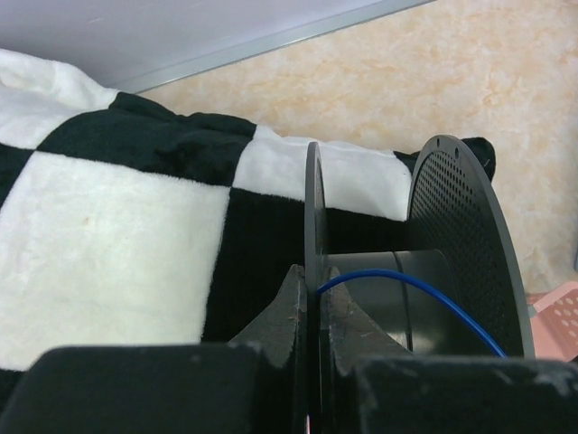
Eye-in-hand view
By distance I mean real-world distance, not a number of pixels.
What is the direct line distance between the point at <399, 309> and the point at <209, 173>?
approx. 7.6 in
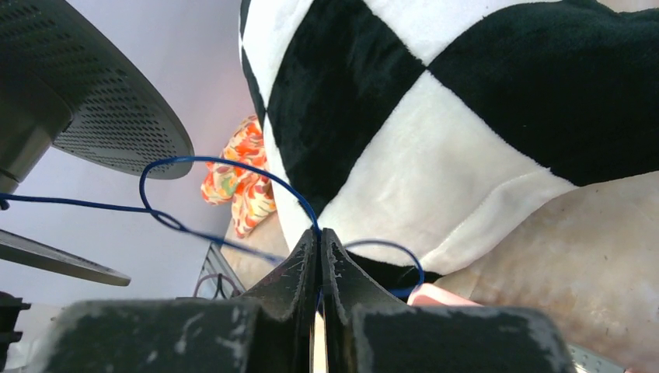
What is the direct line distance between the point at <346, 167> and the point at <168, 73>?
approx. 24.3 in
